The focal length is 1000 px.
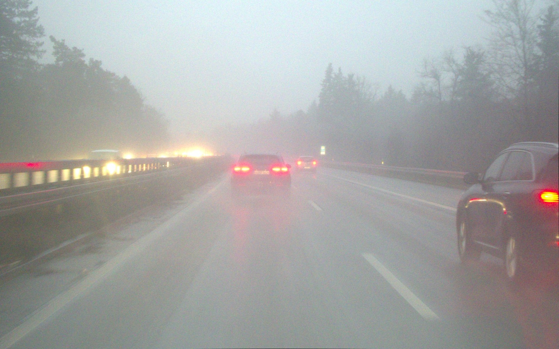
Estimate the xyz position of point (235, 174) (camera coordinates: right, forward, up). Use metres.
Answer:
(-1.23, 29.49, -0.11)

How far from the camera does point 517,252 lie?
9.26 m

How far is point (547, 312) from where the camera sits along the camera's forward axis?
30.1ft

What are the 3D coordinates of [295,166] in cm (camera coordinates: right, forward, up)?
(53, 2955, 14)

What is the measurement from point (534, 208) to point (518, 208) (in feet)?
0.52

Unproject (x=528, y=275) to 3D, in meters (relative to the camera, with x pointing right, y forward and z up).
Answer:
(2.39, 9.47, -0.99)

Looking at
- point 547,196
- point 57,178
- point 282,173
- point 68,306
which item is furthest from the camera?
point 282,173

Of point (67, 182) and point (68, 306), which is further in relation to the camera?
point (67, 182)

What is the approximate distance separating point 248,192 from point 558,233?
2052cm

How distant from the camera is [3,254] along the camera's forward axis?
12.7m

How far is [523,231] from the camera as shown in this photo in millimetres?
9168

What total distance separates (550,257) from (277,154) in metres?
20.3

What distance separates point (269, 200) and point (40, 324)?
20840 mm

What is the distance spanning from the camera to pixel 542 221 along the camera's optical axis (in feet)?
30.6

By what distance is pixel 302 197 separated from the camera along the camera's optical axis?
97.2 feet

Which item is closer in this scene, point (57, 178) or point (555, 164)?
point (555, 164)

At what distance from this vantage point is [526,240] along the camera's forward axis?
9342mm

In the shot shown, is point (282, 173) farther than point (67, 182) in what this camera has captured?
Yes

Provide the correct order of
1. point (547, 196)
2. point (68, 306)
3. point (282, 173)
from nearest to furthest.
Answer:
point (547, 196) < point (68, 306) < point (282, 173)

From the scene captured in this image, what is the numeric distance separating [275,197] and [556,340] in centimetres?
2065

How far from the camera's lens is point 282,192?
97.0ft

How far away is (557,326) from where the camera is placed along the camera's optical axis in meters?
9.18

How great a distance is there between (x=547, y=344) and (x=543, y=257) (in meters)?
0.80
